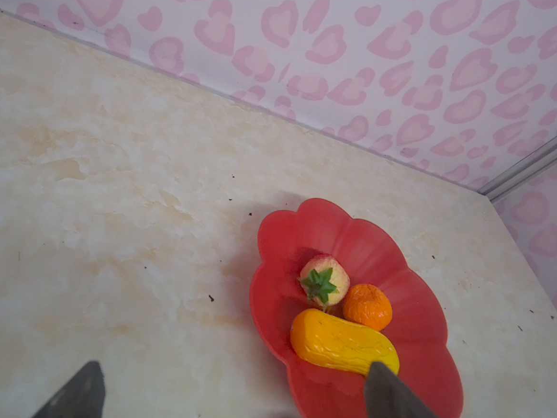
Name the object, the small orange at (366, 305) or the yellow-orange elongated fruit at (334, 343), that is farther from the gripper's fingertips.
the small orange
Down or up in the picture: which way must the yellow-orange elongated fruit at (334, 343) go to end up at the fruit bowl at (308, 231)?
up
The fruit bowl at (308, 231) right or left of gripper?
right
